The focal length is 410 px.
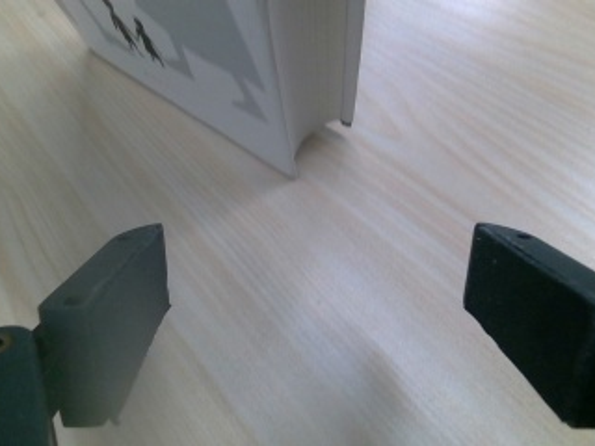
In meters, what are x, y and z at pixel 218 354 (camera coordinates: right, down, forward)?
(-0.028, 0.046, 0.139)

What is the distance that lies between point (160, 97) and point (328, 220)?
0.356 feet

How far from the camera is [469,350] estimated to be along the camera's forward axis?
146 mm

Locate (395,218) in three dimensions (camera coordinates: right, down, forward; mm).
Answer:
(41, -2, 172)

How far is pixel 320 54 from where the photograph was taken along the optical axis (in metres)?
0.15

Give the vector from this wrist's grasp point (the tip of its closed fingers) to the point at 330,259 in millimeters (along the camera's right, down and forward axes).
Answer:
(9, 8, 48)

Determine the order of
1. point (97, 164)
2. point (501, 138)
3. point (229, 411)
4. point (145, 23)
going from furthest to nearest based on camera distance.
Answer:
point (501, 138)
point (97, 164)
point (145, 23)
point (229, 411)

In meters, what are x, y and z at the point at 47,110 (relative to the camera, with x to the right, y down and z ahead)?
(-0.124, -0.056, 0.194)

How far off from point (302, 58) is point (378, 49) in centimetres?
11.2

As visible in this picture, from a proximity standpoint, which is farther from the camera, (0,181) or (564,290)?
(0,181)

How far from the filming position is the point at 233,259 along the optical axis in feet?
0.52

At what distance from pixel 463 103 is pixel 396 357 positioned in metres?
0.14

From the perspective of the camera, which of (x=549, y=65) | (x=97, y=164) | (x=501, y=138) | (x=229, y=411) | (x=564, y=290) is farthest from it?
(x=549, y=65)

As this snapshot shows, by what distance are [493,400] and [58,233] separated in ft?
0.57

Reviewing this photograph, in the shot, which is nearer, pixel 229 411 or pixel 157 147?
pixel 229 411

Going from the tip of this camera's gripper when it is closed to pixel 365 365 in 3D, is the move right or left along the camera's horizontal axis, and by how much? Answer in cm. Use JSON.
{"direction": "right", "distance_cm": 1.9}

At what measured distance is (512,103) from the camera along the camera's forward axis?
21.4cm

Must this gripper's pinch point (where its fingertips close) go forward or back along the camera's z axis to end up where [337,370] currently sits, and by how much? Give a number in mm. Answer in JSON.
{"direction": "forward", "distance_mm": 26}

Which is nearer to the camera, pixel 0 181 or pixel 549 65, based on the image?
pixel 0 181

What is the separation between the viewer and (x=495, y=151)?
0.20m

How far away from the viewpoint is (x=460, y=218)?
0.17 m

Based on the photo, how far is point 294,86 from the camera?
146 mm

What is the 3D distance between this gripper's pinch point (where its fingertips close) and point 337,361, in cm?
5.1

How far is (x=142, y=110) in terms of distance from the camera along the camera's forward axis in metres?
0.20

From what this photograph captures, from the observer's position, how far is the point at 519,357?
0.267ft

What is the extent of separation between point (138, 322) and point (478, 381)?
0.12m

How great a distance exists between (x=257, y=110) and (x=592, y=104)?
18.0 centimetres
